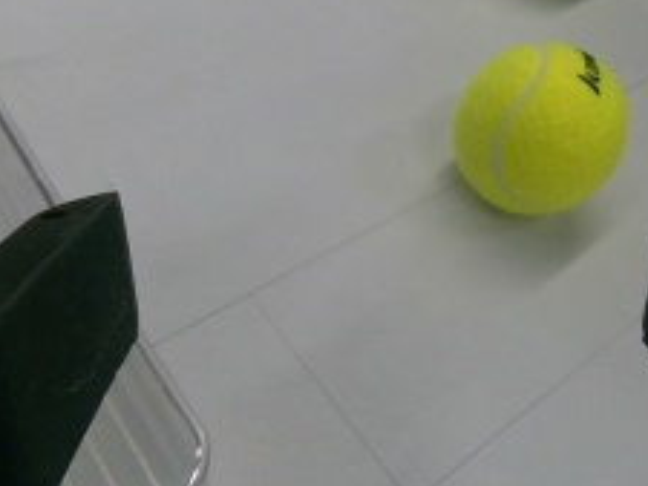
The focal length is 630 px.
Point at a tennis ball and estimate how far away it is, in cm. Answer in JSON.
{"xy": [540, 122], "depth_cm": 21.9}
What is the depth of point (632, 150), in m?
0.300
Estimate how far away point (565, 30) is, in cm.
35.0
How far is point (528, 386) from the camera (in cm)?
22.0
